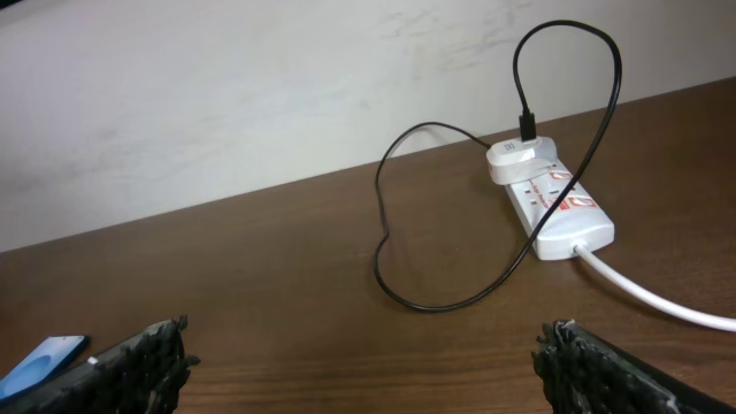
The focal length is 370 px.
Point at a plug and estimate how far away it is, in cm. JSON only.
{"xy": [520, 159], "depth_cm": 38.5}
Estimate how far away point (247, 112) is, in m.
0.601
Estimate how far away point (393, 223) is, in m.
0.446
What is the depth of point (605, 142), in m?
0.459
